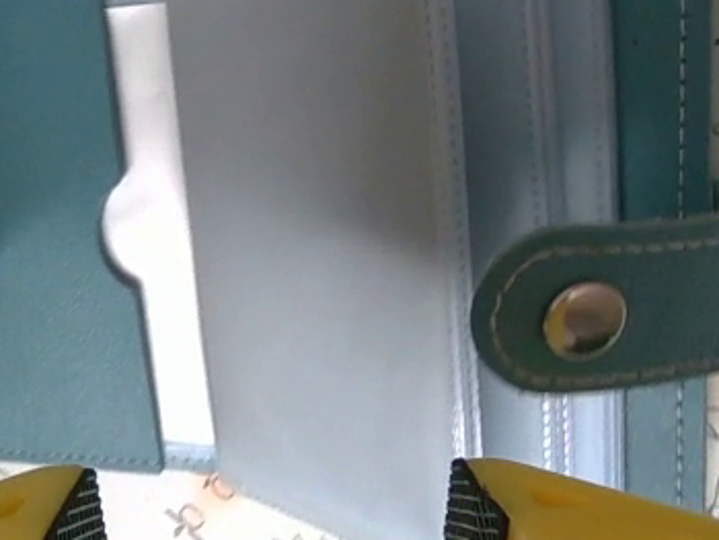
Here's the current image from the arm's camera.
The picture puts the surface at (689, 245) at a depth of 3.8 in.
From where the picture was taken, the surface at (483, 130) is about 4.5 in away.
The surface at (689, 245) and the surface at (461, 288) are 1.1 in apart.
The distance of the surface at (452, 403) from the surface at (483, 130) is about 1.5 in.
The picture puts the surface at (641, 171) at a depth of 4.6 in.
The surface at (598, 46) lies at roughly 4.4 in from the camera.
